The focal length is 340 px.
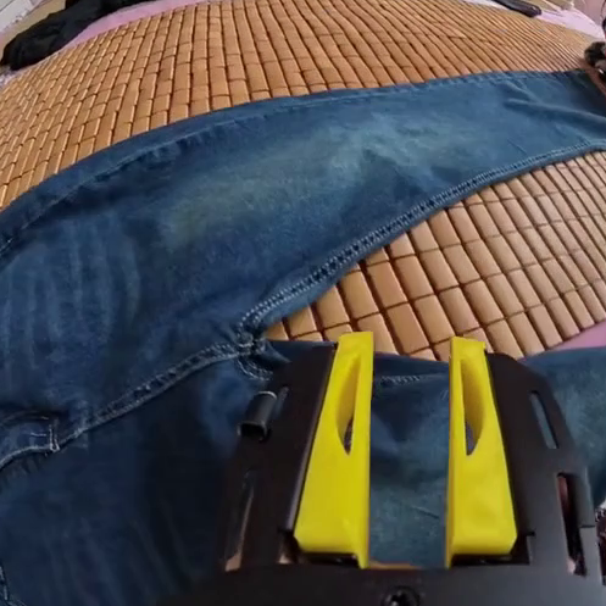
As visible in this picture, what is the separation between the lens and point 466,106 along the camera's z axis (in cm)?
43.6

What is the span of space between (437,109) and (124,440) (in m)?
0.524

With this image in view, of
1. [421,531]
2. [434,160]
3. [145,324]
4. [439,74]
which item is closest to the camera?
[421,531]

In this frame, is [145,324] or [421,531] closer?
[421,531]

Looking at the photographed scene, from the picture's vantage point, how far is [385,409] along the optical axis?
0.248 m

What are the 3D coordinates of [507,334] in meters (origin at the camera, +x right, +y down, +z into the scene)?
(0.188, 0.028, 0.279)

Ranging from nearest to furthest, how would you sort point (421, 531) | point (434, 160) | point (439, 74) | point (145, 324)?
point (421, 531), point (145, 324), point (434, 160), point (439, 74)

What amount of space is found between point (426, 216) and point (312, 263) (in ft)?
0.434

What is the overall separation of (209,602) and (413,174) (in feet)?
1.279

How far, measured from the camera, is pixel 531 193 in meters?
0.360

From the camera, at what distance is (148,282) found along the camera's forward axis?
0.294m

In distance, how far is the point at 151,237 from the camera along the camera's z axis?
318 millimetres

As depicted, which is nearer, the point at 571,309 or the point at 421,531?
the point at 421,531

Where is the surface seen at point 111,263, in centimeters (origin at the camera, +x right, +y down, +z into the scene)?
(-18.2, -3.8, 30.9)

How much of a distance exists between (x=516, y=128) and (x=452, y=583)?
0.565m

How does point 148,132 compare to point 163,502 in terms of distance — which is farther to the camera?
point 148,132

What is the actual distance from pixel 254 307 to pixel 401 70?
0.477 metres

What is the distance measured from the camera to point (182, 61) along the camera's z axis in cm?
50.3

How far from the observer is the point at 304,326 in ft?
0.964

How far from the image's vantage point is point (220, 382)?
242 mm

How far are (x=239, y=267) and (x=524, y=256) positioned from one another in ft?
0.958

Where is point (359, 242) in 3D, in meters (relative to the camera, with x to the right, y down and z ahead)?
(0.051, -0.058, 0.322)

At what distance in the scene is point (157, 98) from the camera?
0.455 meters
